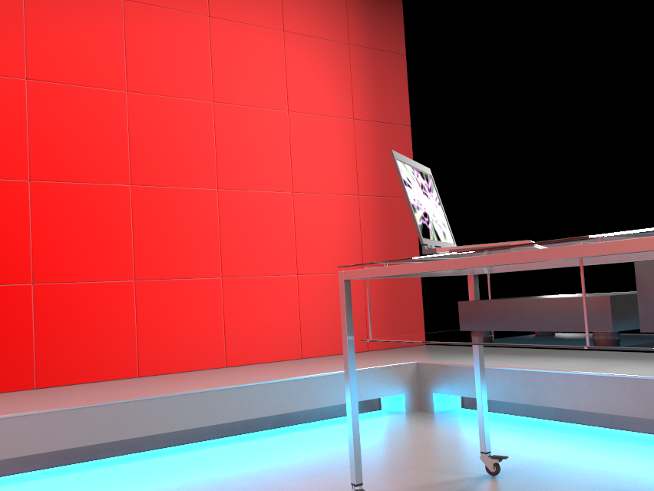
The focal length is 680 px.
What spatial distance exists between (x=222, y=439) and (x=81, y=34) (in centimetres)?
215

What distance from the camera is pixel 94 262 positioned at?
11.1 ft

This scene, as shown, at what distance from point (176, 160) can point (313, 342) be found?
4.40ft

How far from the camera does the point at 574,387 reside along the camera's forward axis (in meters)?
2.74

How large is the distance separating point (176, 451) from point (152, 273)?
108 centimetres

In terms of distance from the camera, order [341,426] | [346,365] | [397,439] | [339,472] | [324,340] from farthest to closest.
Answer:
[324,340] > [341,426] > [397,439] > [339,472] > [346,365]

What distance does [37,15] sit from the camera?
132 inches

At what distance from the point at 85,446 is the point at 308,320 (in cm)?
167

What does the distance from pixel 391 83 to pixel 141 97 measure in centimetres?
179

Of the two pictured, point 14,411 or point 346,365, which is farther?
point 14,411

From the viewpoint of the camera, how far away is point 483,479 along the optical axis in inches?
85.4

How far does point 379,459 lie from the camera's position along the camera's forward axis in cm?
249

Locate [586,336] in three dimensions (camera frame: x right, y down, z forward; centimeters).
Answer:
(50, 18, 134)

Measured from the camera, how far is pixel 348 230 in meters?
4.33

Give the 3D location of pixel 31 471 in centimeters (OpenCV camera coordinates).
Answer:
(-114, 87, 259)

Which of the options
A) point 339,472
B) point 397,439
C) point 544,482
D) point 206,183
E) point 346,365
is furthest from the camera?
point 206,183

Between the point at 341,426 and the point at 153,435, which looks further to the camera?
the point at 341,426

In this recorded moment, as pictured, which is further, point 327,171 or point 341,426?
point 327,171

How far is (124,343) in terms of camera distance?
136 inches

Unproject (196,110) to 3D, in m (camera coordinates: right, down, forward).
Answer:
(-0.73, -0.76, 3.80)

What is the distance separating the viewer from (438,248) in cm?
171

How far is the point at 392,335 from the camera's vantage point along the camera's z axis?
445cm

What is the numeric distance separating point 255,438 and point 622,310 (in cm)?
195
